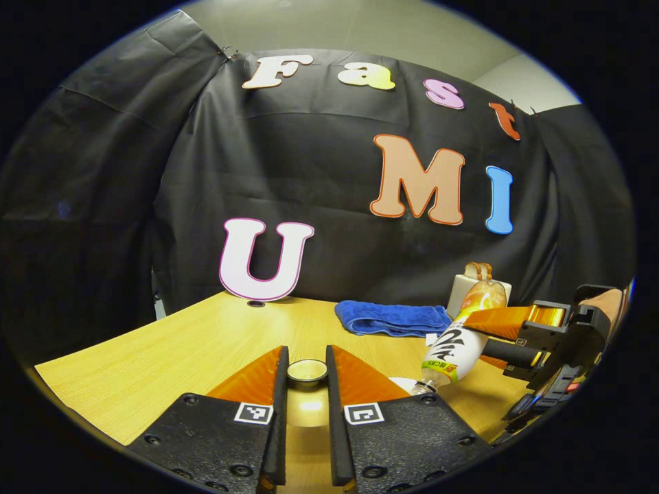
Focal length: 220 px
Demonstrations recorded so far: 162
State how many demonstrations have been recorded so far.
So far, 162 demonstrations have been recorded.
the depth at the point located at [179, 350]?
0.268 m
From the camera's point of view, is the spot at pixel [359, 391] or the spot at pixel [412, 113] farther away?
the spot at pixel [412, 113]
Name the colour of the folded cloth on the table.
The folded cloth is blue.
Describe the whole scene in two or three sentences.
A wooden table stands in front of a black cloth backdrop decorated with large colourful letters. The jaws of a gripper reach in from the bottom, and a folded cloth lies on the table. On the right, another gripper with orange fingers is holding a white bottle with dark writing on it.
